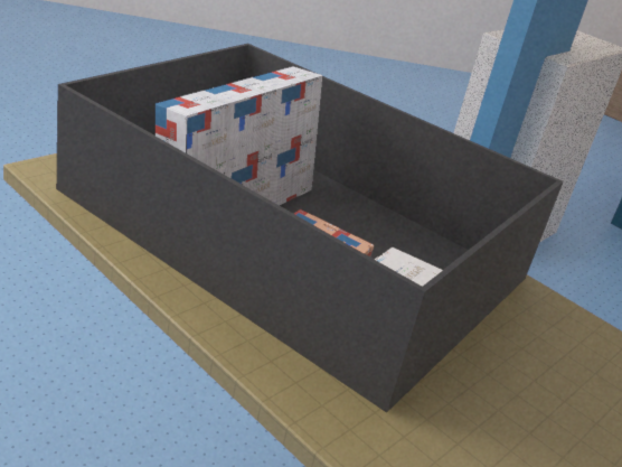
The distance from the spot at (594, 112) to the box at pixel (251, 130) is 189 cm.
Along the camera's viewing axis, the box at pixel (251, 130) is 105 cm out.
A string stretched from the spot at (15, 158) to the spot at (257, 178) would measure 187 cm.
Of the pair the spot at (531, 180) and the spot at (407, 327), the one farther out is the spot at (531, 180).
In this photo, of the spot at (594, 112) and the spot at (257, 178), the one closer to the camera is the spot at (257, 178).
